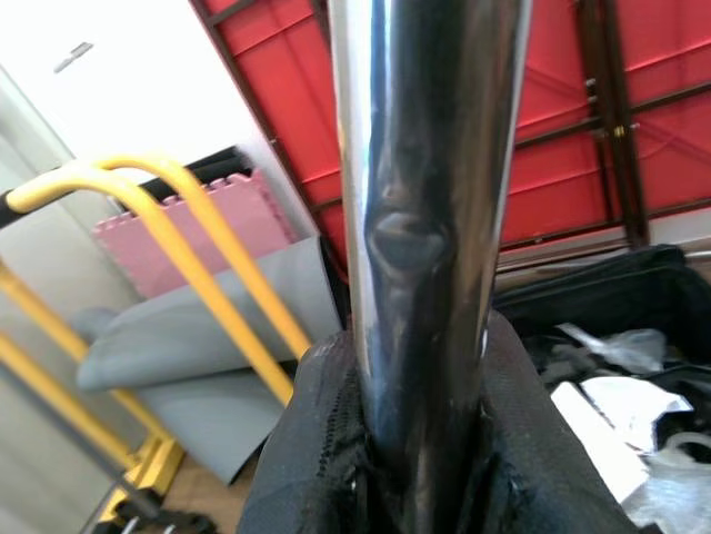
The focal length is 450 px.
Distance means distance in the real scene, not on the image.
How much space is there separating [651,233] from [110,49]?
122.5cm

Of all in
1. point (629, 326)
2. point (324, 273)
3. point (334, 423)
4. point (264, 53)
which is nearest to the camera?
point (334, 423)

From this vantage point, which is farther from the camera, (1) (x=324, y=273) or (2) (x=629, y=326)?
(1) (x=324, y=273)

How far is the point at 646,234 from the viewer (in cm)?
82.8

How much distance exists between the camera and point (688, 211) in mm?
845

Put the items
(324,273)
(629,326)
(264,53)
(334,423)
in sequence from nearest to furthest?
(334,423)
(629,326)
(264,53)
(324,273)

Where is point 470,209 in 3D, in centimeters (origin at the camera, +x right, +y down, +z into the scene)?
(1.8, -0.8, 6.9)

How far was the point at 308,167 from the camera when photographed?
38.88 inches

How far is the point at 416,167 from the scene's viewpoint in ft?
0.218

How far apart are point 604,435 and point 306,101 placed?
2.485ft

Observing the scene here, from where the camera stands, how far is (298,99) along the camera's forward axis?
35.56 inches

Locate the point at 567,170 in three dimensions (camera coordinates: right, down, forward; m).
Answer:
(0.403, -0.175, 0.858)

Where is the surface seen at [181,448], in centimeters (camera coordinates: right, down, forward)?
(-46.6, 49.9, 120.6)

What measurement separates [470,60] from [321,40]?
0.857 m

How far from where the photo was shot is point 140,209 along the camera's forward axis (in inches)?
29.18

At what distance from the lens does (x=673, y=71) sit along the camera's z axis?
73.3 centimetres

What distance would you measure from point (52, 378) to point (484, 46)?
1.246 meters

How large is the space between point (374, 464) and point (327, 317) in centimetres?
90.3

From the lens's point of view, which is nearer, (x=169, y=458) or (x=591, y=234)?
(x=591, y=234)

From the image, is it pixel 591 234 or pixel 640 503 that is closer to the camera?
pixel 640 503

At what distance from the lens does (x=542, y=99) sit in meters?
0.800

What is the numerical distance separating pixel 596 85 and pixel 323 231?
0.613 metres

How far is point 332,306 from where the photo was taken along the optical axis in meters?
0.957
